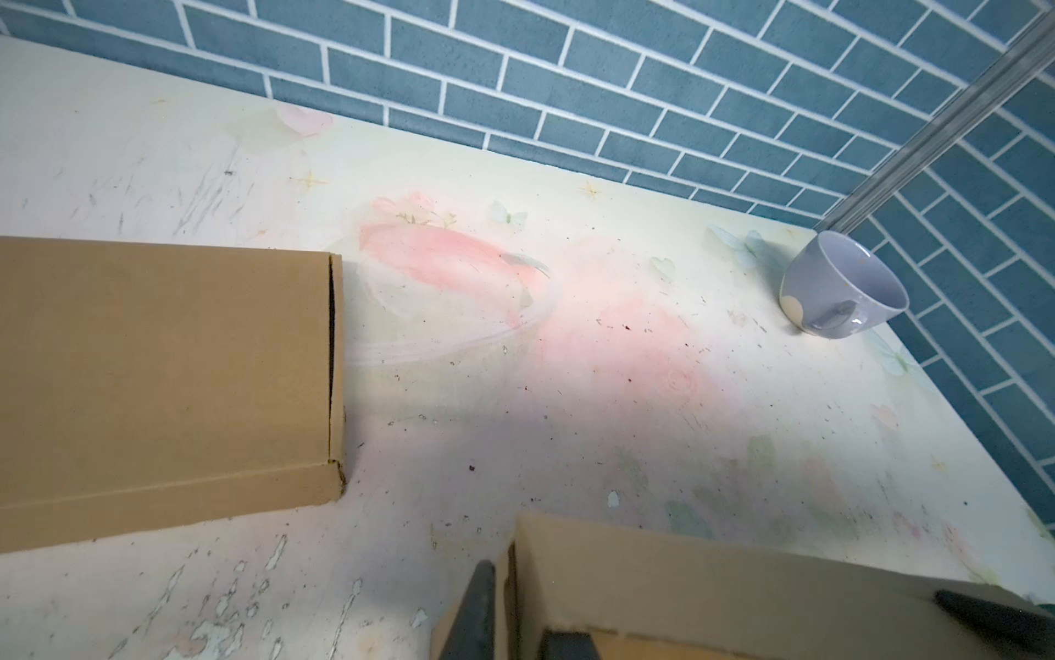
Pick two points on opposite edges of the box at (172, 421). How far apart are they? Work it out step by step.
Real span: about 15.1 cm
Edges: (172, 245), (172, 525)
Apparent span = 525 - 245 = 280 px
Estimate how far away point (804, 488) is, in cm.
33.4
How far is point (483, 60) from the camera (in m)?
0.42
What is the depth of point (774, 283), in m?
0.51
